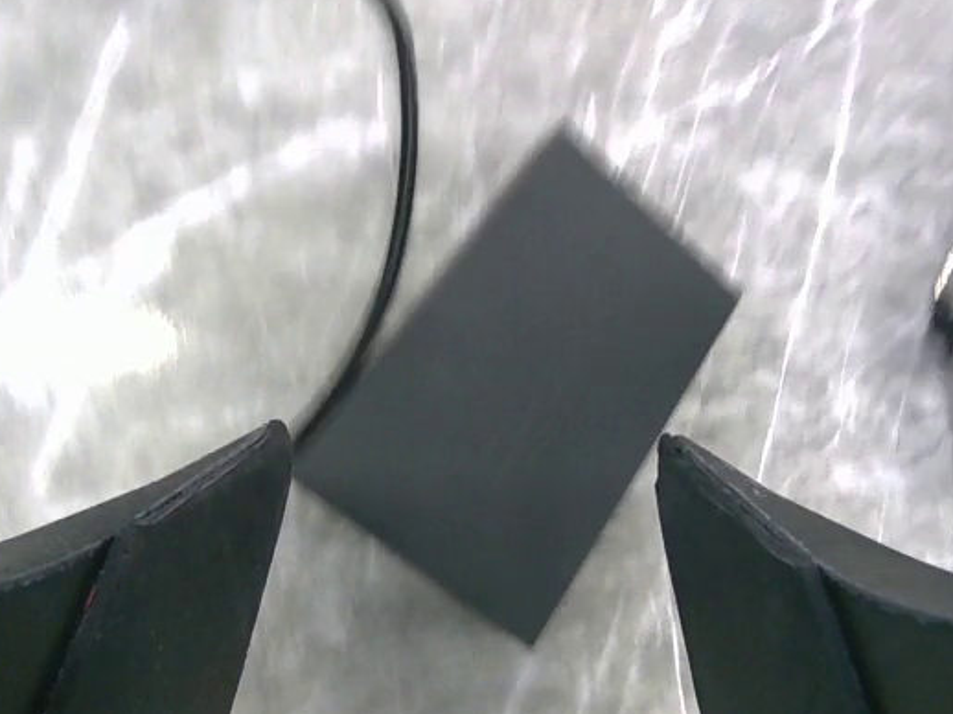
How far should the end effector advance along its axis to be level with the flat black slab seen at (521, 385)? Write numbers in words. Seven centimetres.
